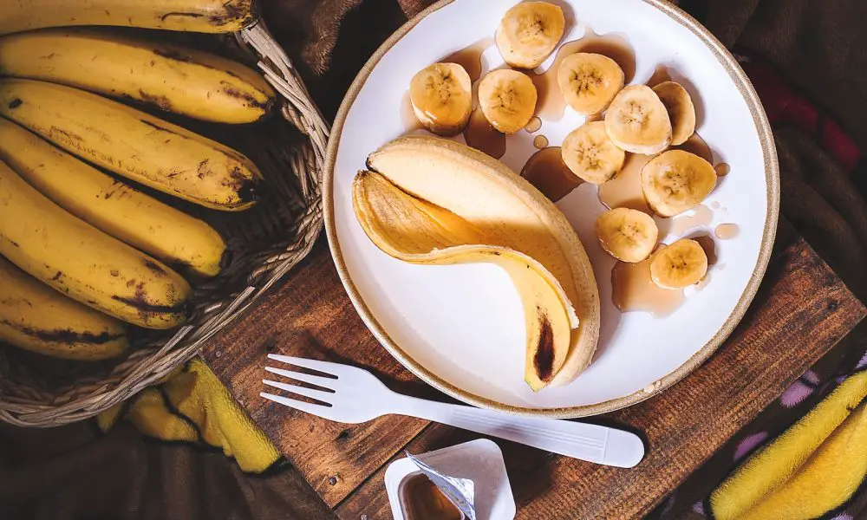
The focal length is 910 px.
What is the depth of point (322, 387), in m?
0.419
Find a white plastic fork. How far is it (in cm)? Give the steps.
Position in the image: (381, 400)
Edge pixels: (264, 380), (642, 452)
Apparent size = sqrt((642 - 264)^2 + (452 - 380)^2) = 385 px
Real size: about 17.3 cm
Distance = focal length * real size / apparent size = 910 * 17.3 / 385 = 40.9 cm
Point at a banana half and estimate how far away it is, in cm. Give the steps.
Position in the image: (498, 224)
Edge pixels: (400, 138), (598, 323)
Apparent size = sqrt((598 - 400)^2 + (323 - 138)^2) = 271 px
Real size: about 11.1 cm
Distance = focal length * real size / apparent size = 910 * 11.1 / 271 = 37.3 cm
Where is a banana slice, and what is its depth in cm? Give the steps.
Position in the image: (442, 98)
Edge pixels: (435, 63), (450, 135)
Apparent size = sqrt((450 - 435)^2 + (135 - 63)^2) = 74 px
Real size: about 3.1 cm
Distance = focal length * real size / apparent size = 910 * 3.1 / 74 = 38.1 cm
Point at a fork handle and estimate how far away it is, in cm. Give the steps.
Position in the image: (537, 432)
Edge pixels: (400, 404), (642, 452)
Apparent size = sqrt((642 - 400)^2 + (452 - 404)^2) = 247 px
Real size: about 11.1 cm
Distance = focal length * real size / apparent size = 910 * 11.1 / 247 = 40.9 cm
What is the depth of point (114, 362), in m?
0.403
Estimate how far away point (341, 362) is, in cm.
42.0
